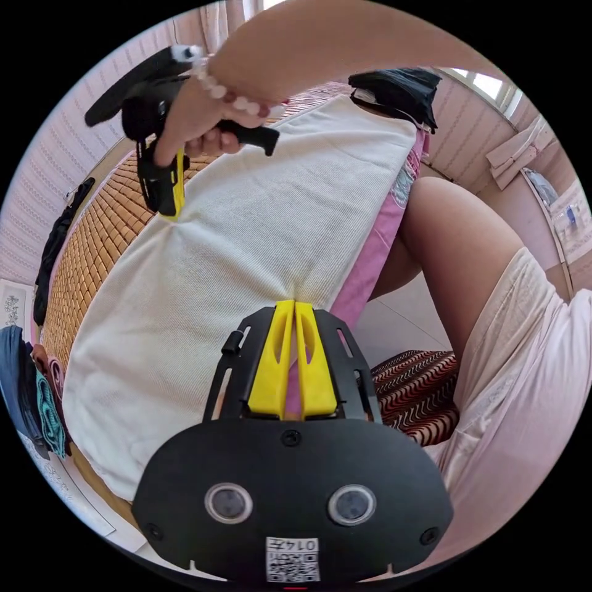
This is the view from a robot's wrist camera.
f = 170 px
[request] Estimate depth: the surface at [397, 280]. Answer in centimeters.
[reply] 38.5 centimeters.
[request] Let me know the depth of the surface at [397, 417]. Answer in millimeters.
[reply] 256 millimeters.
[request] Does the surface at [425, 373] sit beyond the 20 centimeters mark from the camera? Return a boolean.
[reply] True
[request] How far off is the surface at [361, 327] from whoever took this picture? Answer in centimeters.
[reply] 68.3 centimeters.
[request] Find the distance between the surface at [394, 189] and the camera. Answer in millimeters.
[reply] 235 millimeters.
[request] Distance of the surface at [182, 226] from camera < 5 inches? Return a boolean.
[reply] False
